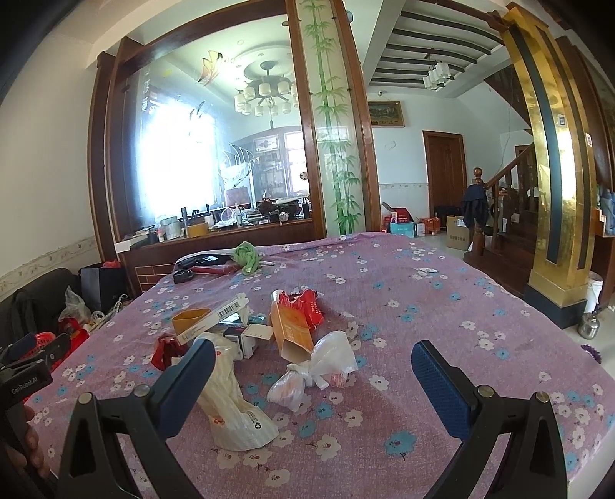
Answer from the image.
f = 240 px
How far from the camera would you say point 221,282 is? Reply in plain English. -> The camera is separated from point 221,282 by 23.8in.
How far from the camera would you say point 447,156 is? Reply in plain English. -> The camera is separated from point 447,156 by 153.0in.
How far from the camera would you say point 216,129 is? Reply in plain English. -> The camera is separated from point 216,129 by 40.0in.
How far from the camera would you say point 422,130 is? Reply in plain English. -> The camera is separated from point 422,130 by 146.5in.
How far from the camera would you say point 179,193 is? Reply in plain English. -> The camera is separated from point 179,193 by 45.4in.
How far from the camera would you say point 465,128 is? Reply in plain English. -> The camera is separated from point 465,128 by 137.4in.
